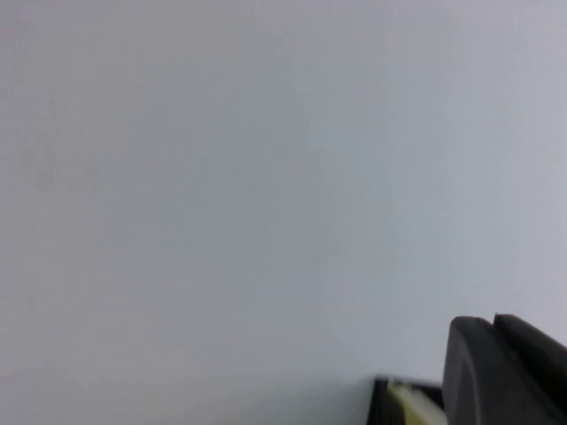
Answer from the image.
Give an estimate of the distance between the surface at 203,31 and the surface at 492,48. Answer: ~28.3 cm
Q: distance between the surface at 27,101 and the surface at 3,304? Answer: ~20.5 cm
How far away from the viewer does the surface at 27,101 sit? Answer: ~53.1 cm
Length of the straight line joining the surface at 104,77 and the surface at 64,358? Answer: ~28.8 cm
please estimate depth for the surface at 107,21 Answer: ~52.5 cm
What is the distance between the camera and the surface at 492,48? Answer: ~53.3 cm
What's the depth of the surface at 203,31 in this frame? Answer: ~52.7 cm
